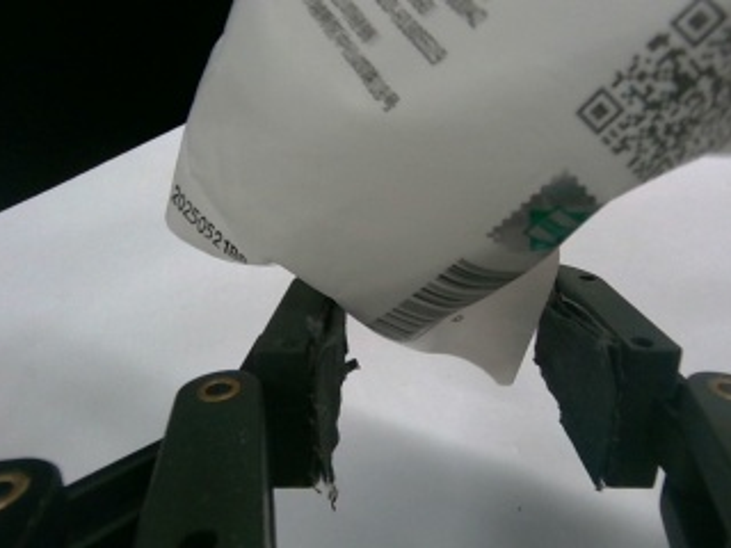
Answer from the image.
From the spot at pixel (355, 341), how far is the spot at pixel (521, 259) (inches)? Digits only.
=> 4.8
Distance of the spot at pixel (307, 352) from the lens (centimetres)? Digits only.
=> 7.5
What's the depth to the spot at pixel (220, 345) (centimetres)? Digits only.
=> 21.3
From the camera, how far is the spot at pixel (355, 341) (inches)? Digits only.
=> 7.9
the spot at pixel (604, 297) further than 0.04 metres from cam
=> Yes
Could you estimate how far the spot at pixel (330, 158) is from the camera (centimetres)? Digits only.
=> 7.7
